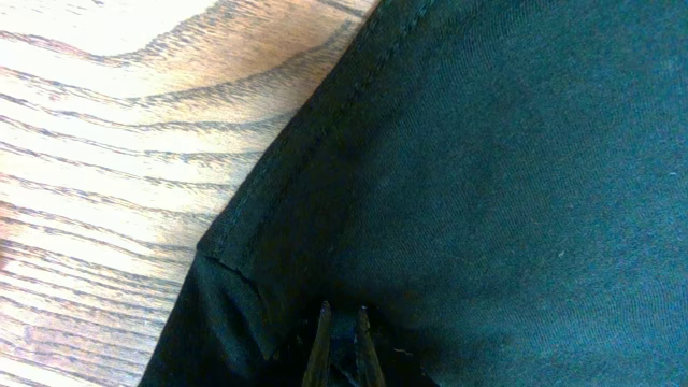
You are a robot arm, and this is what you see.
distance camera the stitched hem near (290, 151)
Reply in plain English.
Around 8.9 cm.
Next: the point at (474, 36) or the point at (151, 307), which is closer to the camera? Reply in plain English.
That would be the point at (474, 36).
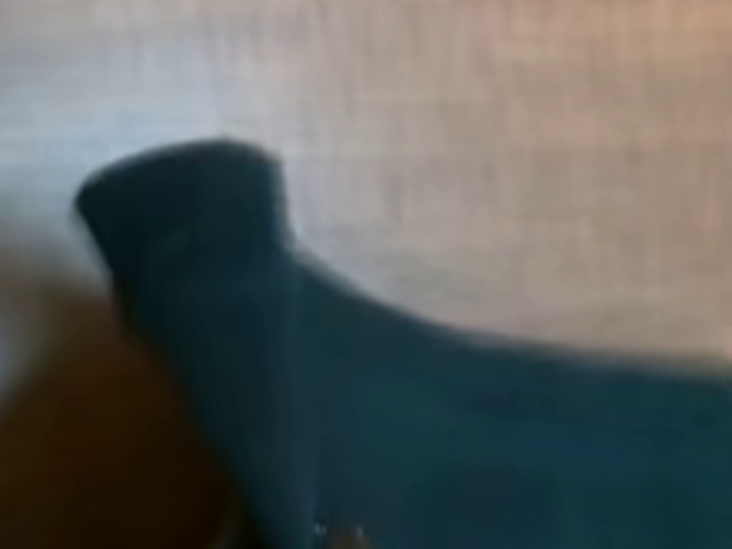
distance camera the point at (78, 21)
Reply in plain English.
Around 16.5 cm.
